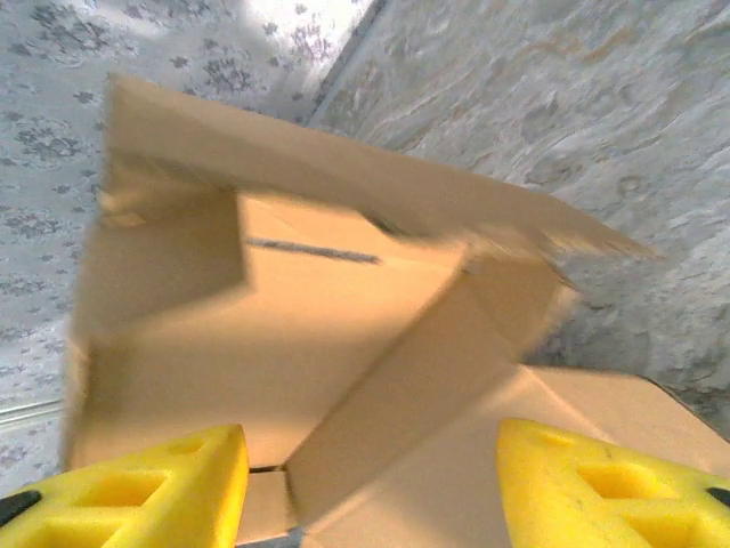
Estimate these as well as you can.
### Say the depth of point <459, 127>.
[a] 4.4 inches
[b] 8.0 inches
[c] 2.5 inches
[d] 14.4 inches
d

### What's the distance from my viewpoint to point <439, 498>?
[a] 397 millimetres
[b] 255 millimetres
b

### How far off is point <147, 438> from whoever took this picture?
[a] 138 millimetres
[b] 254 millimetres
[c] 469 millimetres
b

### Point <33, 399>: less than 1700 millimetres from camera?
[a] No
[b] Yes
b

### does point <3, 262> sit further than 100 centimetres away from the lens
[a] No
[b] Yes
a

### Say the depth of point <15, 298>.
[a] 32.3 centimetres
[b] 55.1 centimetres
b

